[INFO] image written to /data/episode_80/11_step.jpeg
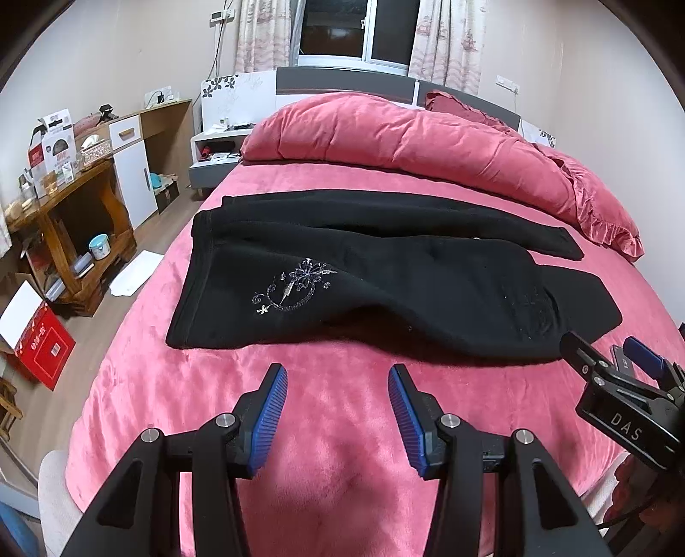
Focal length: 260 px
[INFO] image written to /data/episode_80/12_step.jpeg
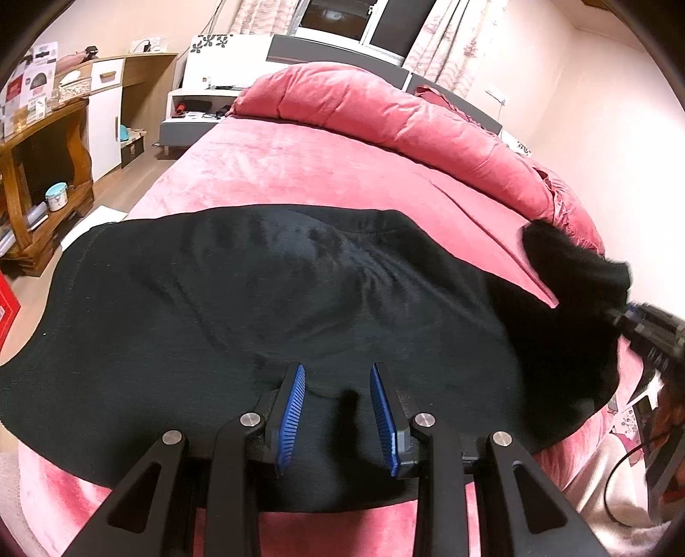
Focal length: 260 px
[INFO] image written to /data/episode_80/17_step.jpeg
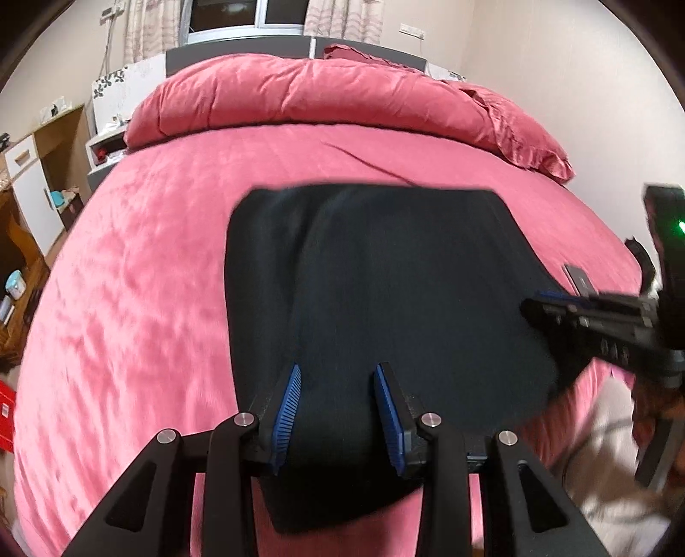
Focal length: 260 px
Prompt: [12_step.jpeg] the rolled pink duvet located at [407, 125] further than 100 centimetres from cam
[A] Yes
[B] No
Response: B

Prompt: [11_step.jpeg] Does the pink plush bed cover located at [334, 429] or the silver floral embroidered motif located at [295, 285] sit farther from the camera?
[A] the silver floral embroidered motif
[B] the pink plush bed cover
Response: A

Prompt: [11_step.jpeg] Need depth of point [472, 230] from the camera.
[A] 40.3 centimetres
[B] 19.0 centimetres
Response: A

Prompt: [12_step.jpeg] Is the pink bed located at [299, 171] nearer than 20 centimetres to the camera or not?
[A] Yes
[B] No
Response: B

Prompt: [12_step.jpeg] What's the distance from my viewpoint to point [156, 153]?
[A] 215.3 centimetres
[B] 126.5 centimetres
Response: B

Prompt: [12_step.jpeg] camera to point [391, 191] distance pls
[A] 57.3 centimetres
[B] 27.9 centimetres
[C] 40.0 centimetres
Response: C

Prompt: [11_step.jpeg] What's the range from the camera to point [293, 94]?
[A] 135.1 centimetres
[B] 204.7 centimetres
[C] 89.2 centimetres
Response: A

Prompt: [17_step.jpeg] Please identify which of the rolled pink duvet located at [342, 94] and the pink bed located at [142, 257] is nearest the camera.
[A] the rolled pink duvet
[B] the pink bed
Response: B

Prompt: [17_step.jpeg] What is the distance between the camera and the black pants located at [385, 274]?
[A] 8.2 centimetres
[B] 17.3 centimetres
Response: B

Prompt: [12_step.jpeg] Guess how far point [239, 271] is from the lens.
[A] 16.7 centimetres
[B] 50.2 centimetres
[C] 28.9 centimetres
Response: A

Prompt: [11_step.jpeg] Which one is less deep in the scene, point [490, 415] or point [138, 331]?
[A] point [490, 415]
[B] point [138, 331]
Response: A

